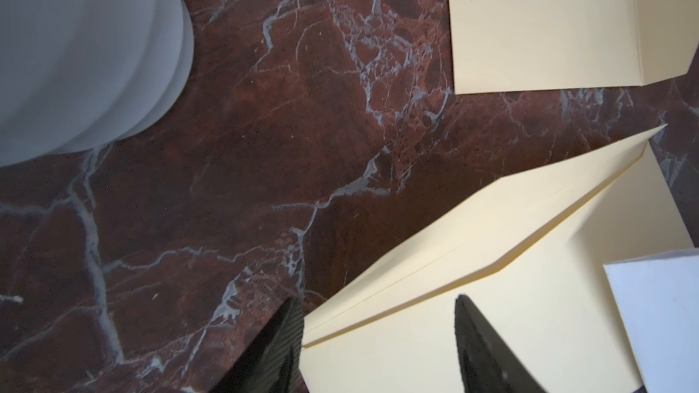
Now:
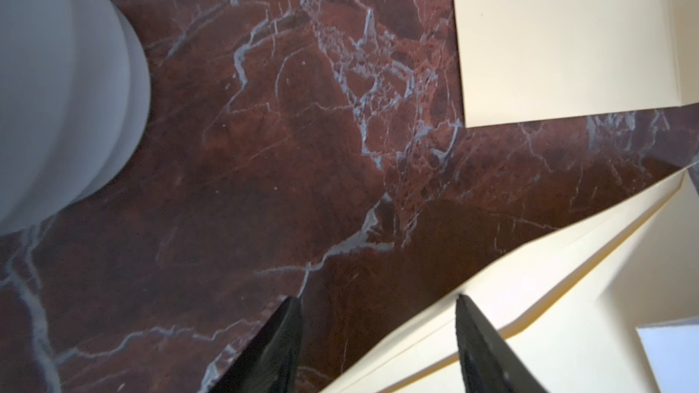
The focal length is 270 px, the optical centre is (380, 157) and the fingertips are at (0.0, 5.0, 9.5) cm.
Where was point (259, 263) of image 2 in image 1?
[275, 199]
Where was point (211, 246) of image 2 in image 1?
[236, 181]
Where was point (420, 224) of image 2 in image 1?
[413, 174]
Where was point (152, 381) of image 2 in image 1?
[181, 293]
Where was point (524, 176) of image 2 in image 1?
[504, 139]
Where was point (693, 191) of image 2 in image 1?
[654, 160]
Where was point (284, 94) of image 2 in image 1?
[303, 58]
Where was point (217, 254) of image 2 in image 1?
[241, 189]
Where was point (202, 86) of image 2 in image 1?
[235, 48]
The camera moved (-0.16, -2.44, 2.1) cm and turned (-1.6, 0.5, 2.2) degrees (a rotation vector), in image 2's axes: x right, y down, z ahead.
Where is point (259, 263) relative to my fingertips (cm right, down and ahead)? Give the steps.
Same point in image 1: (275, 199)
Lens distortion: small
With the camera's turn undone = (275, 199) rotated by (1.6, -0.5, -2.2) degrees = (274, 195)
Parallax in y = 195 − 263 = -68 px
Pixels from centre = 195 − 157 = 38 px
Depth = (focal length × move down − pixels from centre × move ahead) ÷ parallax = (270 × (-2.44) − 38 × 2.1) ÷ (-68) = (-658.8 − 79.8) ÷ (-68) = -738.6 ÷ (-68) = 10.9 cm
Right of the camera ≈ -4.9 cm
Down from the camera ≈ 4.0 cm
From the fingertips = (right, down, depth) − fingertips = (-4.9, 4.0, 10.9) − (0.0, 5.0, 9.5) = (-4.9, -1.0, 1.4) cm
Between the fingers? no
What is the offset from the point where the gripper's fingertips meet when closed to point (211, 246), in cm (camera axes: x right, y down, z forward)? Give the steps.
Same point in image 1: (236, 181)
Lens distortion: small
With the camera's turn undone = (236, 181) rotated by (1.6, -0.5, -2.2) degrees = (234, 179)
Parallax in y = 179 − 246 = -67 px
Pixels from centre = 179 − 157 = 22 px
Depth = (focal length × move down − pixels from centre × move ahead) ÷ parallax = (270 × (-2.44) − 22 × 2.1) ÷ (-67) = (-658.8 − 46.2) ÷ (-67) = -705 ÷ (-67) = 10.5 cm
Right of the camera ≈ -6.6 cm
Down from the camera ≈ 3.2 cm
From the fingertips = (right, down, depth) − fingertips = (-6.6, 3.2, 10.5) − (0.0, 5.0, 9.5) = (-6.6, -1.8, 1.0) cm
Between the fingers? no
